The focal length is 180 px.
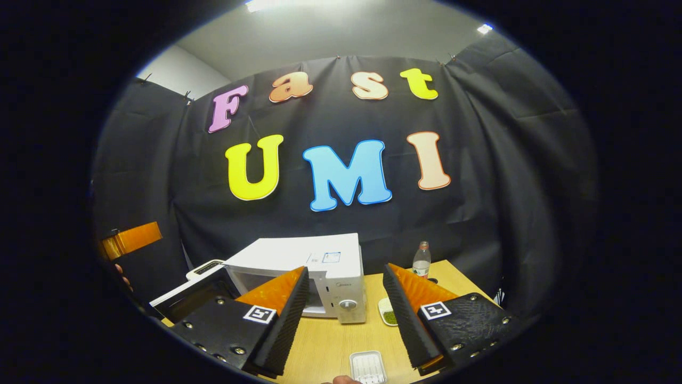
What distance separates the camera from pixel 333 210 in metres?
0.67

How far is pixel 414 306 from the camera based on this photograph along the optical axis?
69 mm

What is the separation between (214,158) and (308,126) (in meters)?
0.52

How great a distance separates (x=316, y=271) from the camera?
0.35m

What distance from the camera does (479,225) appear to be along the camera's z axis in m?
0.62

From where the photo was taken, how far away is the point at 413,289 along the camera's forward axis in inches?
3.53

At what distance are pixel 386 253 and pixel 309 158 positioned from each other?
550mm

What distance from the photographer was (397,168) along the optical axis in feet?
2.19

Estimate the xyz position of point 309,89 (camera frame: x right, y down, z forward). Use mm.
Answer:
(-158, -579, 656)

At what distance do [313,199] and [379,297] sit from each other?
0.49 m

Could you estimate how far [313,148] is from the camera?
66.7 cm

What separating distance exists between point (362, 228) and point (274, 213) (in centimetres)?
36.9

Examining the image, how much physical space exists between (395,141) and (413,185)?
22.3 cm

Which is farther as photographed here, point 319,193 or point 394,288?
point 319,193

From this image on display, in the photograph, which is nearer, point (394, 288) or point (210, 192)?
point (394, 288)

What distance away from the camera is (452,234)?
645 mm

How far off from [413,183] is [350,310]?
57.9 centimetres

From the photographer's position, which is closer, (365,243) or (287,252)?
(287,252)

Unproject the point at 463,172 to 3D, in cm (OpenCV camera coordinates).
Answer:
(56.6, -12.6, 63.9)

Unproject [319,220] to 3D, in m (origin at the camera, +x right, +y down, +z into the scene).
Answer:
(-0.090, 0.110, 0.673)

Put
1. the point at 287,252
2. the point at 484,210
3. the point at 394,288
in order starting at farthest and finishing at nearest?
the point at 484,210
the point at 287,252
the point at 394,288

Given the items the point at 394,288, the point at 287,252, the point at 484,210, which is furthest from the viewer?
the point at 484,210

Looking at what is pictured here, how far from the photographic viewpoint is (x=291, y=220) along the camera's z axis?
0.67 m
